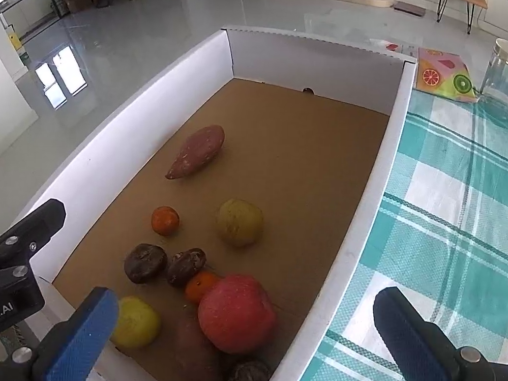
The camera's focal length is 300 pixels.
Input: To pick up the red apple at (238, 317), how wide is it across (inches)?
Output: Roughly 2.3 inches.
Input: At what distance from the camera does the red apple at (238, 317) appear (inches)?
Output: Roughly 8.7 inches.
